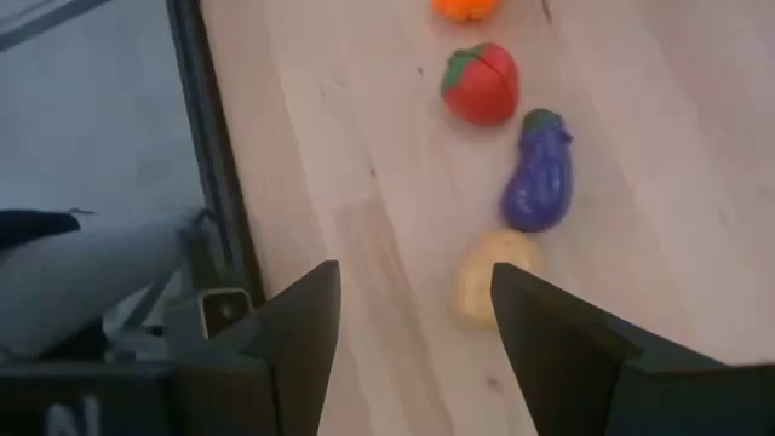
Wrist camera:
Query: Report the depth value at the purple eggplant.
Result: Approx. 20.3 cm
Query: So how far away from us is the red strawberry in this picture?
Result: Approx. 21.2 cm
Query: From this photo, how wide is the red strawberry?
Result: Approx. 4.2 cm
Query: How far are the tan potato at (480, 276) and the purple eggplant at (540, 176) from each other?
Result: Approx. 6.1 cm
